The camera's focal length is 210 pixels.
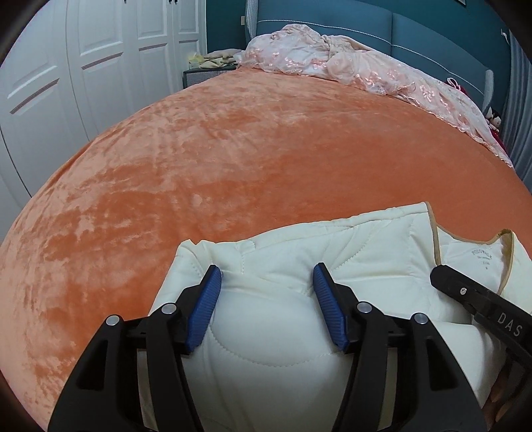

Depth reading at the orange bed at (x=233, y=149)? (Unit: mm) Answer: About 228 mm.
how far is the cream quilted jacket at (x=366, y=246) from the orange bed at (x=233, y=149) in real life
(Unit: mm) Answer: Estimated: 176 mm.
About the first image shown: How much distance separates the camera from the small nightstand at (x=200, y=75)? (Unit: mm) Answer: 1122 mm, roughly.
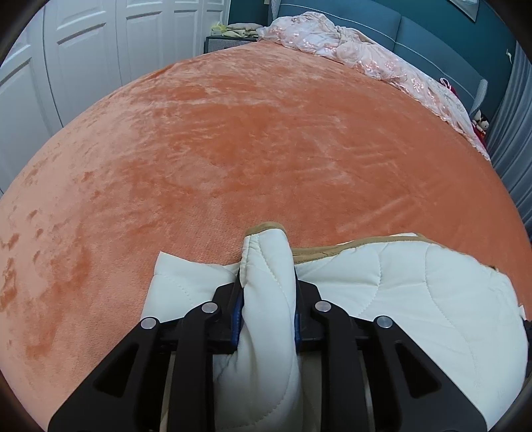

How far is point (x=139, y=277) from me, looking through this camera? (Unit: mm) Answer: Close to 106 mm.
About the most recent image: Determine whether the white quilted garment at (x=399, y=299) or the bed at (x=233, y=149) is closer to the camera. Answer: The white quilted garment sits closer.
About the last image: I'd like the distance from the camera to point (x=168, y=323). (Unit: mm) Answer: Somewhere near 69 mm.
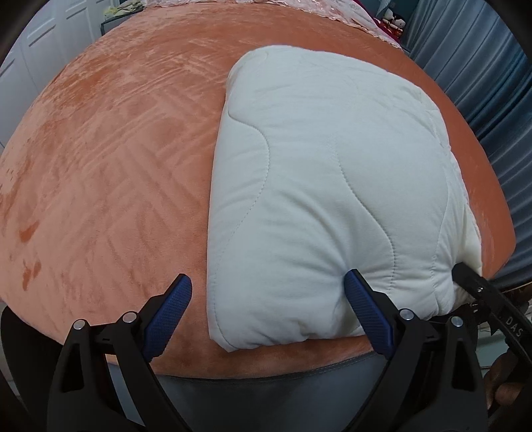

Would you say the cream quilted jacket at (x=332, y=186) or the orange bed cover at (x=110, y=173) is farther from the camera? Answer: It would be the orange bed cover.
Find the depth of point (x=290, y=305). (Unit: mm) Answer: Depth: 105 mm.
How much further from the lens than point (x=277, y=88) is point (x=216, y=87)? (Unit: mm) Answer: by 113 mm
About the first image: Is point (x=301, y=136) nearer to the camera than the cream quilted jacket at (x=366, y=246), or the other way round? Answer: The cream quilted jacket at (x=366, y=246), by the look of it.
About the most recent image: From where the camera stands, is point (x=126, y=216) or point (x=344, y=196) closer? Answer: It looks like point (x=344, y=196) is nearer.
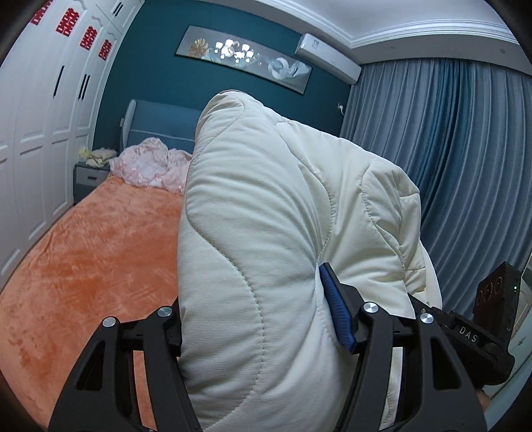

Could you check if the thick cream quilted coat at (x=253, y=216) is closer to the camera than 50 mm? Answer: No
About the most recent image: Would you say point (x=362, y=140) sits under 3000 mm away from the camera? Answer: Yes
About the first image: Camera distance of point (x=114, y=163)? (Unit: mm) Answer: 208 mm from the camera.
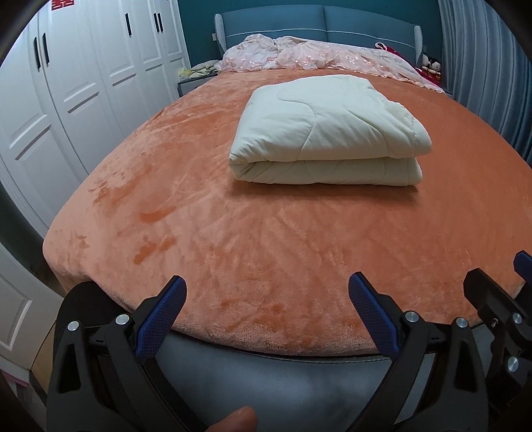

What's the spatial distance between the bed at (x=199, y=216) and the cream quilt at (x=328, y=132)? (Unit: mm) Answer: Approximately 179 mm.
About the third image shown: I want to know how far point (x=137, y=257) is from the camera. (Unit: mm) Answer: Estimated at 154 mm.
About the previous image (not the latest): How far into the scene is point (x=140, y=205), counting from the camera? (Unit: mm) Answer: Its depth is about 982 mm.
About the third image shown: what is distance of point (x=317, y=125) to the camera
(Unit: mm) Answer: The depth is 127 mm.
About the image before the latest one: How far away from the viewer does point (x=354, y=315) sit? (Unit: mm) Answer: 71 mm.
